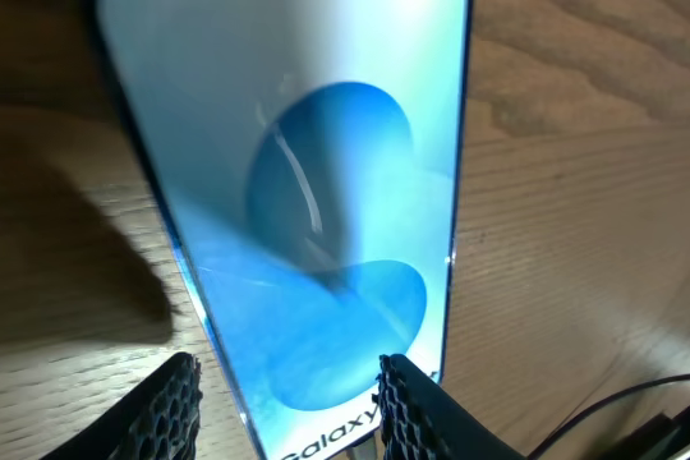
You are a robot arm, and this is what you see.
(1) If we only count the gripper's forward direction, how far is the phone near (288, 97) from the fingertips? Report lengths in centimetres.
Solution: 1.2 cm
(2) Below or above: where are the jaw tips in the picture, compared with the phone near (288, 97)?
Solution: below
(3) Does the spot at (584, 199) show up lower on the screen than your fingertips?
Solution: nope
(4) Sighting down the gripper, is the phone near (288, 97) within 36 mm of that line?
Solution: nope
